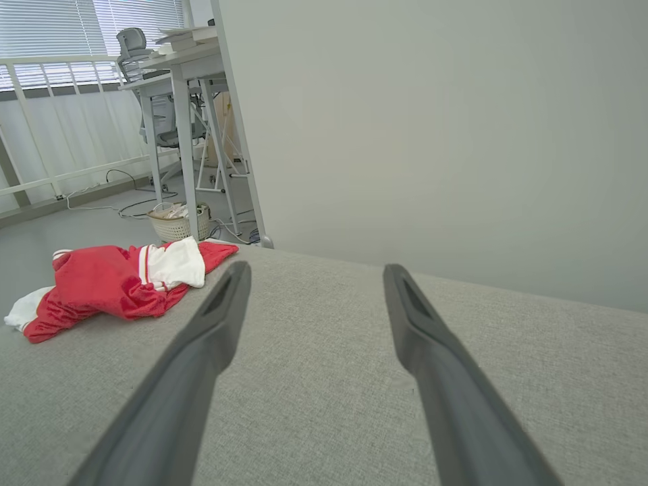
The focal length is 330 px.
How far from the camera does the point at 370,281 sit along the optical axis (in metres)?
0.43

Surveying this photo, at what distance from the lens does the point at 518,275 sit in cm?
56.8

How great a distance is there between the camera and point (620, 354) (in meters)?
0.28

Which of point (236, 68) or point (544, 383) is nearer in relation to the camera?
point (544, 383)

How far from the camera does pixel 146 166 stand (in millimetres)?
3066

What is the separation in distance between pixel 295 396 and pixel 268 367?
1.69 inches

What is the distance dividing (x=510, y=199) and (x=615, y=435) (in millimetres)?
380

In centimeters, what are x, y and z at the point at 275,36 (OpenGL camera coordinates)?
(-9.6, 40.8, -63.9)

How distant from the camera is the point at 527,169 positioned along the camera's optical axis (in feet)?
1.63

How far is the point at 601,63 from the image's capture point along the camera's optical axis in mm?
402

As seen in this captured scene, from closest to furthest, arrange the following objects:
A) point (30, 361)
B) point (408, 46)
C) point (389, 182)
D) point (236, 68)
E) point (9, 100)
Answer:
point (30, 361) → point (408, 46) → point (389, 182) → point (236, 68) → point (9, 100)

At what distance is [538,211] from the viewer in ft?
1.68

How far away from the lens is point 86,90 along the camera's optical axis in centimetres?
251.7

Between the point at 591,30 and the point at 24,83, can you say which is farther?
the point at 24,83

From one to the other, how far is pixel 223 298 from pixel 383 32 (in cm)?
57.4

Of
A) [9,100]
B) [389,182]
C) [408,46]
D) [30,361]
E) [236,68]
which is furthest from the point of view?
[9,100]

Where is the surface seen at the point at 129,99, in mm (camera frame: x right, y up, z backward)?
(-1713, 1267, -2771)

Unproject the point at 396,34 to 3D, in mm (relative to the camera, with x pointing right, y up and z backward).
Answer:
(113, 327, -517)

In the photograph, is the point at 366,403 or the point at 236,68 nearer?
the point at 366,403

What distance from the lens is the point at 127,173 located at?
9.649 ft

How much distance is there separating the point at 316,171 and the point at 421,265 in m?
0.30

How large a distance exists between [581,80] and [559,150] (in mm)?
89

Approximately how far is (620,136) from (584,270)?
197mm
